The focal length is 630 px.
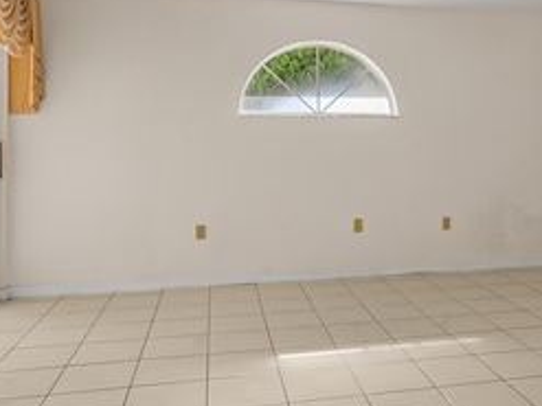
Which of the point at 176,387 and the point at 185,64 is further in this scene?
the point at 185,64

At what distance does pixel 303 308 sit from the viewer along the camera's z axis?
15.9 feet

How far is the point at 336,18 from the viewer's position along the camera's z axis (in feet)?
18.4

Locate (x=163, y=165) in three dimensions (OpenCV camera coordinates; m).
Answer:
(-0.86, -0.34, 5.53)

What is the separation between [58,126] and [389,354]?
3279mm

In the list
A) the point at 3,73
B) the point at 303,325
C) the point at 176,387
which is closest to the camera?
the point at 176,387

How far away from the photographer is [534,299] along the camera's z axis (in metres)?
4.77

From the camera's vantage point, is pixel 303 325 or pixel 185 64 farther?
pixel 185 64

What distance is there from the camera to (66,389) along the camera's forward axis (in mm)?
3488

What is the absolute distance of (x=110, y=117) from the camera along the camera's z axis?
5.44m

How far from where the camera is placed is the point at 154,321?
15.3 feet

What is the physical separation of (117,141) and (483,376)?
352cm

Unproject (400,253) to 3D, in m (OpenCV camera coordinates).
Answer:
(1.24, 0.46, 5.88)

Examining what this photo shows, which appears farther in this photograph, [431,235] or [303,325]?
[431,235]

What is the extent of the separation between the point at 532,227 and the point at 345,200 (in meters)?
1.92

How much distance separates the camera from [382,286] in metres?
5.45

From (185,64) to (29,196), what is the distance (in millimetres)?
1618

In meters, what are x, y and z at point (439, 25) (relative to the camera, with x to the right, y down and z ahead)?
(1.62, -1.70, 5.72)

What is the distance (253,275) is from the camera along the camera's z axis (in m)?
5.71

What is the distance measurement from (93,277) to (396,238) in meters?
2.63

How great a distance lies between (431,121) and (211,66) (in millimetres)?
2080

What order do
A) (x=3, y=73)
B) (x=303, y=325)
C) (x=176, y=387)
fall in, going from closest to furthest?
1. (x=176, y=387)
2. (x=303, y=325)
3. (x=3, y=73)

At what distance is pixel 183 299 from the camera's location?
17.2ft
